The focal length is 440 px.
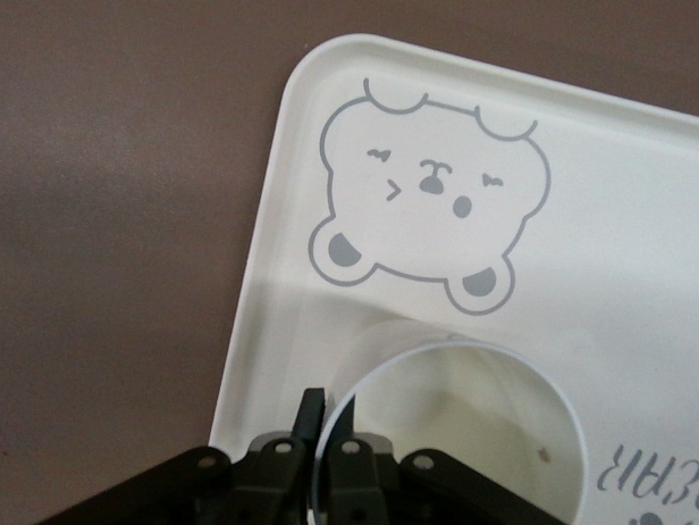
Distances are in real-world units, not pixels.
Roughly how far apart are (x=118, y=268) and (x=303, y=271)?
0.083m

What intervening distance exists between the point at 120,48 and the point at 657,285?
26.3 cm

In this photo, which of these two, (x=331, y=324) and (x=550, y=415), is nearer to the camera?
(x=550, y=415)

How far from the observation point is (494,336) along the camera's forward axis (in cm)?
19.9

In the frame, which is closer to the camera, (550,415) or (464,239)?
(550,415)

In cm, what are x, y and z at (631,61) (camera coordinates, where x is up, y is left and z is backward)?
(9.0, -12.7, -19.4)

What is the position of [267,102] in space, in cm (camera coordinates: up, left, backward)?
(7.0, 3.6, -19.4)

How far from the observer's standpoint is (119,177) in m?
0.195

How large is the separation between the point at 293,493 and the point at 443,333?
10.0 cm

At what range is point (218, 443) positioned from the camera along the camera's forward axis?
0.645ft

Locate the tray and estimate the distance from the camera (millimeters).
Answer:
[624,213], 196 millimeters

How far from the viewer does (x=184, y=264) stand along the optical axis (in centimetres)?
19.8

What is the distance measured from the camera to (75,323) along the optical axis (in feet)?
0.653

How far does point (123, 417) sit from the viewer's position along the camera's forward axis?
0.662 feet

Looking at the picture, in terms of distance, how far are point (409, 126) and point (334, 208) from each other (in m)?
0.048

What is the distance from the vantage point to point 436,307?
7.78 inches

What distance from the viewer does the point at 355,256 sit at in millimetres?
195
